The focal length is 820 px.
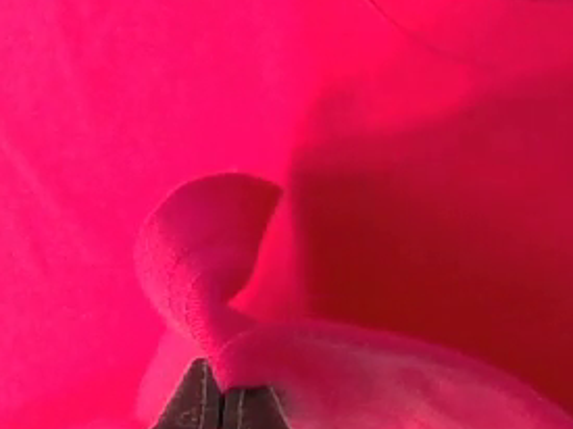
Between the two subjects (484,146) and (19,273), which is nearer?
(484,146)

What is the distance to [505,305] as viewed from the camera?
25.1 cm

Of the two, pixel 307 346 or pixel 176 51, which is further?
pixel 176 51

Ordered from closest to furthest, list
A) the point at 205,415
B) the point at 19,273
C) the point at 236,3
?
1. the point at 205,415
2. the point at 236,3
3. the point at 19,273

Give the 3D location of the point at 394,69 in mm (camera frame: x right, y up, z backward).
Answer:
(34, 45, -261)

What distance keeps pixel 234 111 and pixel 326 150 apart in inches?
1.72

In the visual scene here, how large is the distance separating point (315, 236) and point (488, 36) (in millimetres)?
94

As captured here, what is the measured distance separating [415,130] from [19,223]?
0.796 feet

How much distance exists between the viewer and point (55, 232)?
401 mm

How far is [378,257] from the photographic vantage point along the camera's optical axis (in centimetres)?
28.0

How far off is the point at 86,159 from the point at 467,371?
22.2 centimetres

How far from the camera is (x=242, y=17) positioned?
0.296 m

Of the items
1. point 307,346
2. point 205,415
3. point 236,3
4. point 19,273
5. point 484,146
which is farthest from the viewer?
point 19,273

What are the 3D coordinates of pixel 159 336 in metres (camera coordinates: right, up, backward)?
(-0.057, -0.055, -0.363)

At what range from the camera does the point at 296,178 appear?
29.5 cm

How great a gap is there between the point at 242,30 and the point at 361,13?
5.2cm

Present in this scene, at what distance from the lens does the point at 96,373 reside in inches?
15.78

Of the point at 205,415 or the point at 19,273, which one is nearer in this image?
the point at 205,415

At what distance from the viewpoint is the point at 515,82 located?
237 millimetres

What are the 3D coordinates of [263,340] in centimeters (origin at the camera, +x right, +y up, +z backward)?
(-0.4, -2.2, -14.4)

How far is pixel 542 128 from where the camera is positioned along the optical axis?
0.235 metres

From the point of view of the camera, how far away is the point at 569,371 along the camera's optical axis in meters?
0.240

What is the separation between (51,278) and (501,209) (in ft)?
0.814
